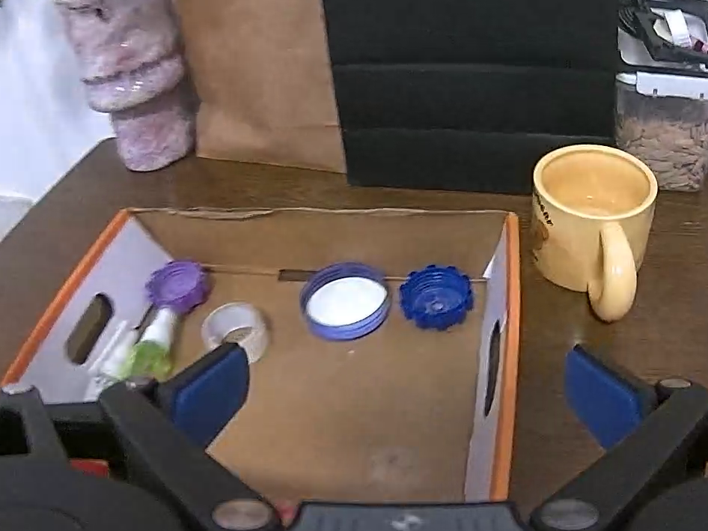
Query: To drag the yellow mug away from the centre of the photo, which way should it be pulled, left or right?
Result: Right.
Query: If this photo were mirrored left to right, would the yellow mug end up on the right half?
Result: No.
